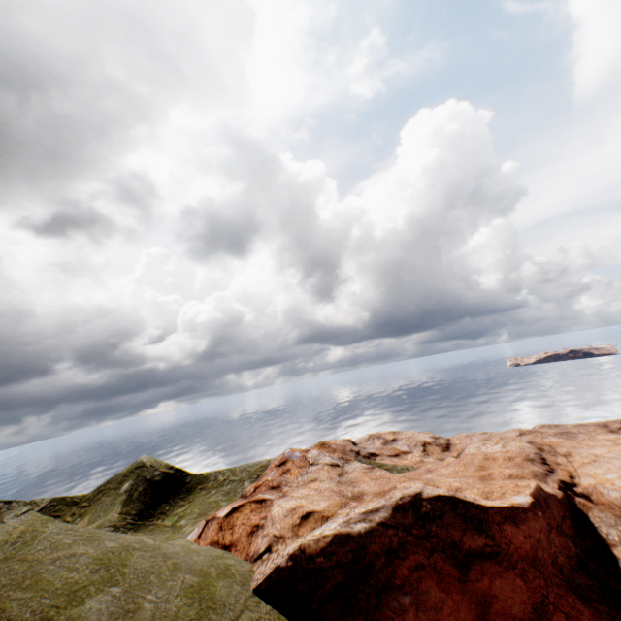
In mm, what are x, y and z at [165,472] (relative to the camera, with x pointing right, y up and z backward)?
(-14257, -15878, -30516)

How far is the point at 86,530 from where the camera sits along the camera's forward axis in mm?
12992

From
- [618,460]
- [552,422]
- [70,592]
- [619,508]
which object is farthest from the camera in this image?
[552,422]

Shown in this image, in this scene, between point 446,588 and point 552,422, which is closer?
point 446,588

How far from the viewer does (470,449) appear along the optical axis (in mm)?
38750

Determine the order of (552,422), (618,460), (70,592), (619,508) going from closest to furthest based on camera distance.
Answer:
(70,592) < (619,508) < (618,460) < (552,422)

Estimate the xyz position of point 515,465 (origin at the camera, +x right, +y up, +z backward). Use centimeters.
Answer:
(1964, -1481, -2972)

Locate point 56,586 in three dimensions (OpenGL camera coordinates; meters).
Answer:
(-8.08, -8.79, -9.89)

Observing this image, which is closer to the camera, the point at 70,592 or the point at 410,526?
the point at 70,592

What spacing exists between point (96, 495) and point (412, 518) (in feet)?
96.6

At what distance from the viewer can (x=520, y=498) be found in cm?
1900

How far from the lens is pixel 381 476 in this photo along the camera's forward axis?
25.7 m

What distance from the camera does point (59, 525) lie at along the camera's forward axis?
12.7 metres

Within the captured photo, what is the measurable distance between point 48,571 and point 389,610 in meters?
13.4

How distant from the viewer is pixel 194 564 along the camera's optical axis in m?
13.5

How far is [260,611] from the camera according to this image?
12156 mm

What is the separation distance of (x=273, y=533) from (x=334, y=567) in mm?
3638

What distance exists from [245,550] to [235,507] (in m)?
3.12

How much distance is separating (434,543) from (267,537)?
8.53 m

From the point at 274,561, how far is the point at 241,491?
15449 mm

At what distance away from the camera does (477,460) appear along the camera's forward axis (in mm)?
31656

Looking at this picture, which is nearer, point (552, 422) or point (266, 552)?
point (266, 552)

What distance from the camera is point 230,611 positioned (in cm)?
1147
